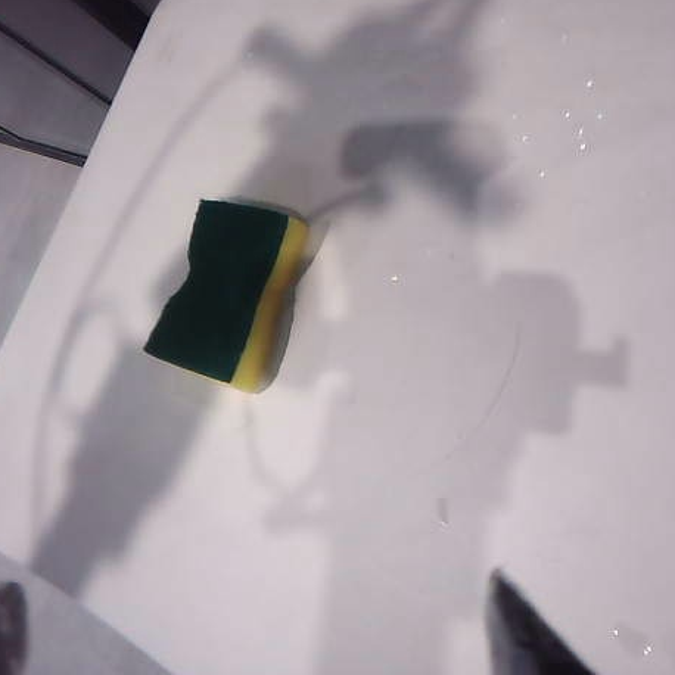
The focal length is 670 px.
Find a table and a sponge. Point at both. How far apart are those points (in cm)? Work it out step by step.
Table: at (607, 380), depth ≈ 29.0 cm
Sponge: at (227, 292), depth ≈ 38.8 cm
Gap in the image plane ≈ 18.3 cm
Depth gap = 38.8 - 29.0 = 9.8 cm
Distance = √(gap in the image plane² + depth gap²) = √(18.3² + 9.8²) = 20.8 cm
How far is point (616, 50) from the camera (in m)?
0.33
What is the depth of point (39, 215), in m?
1.83
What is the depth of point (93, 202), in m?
0.53
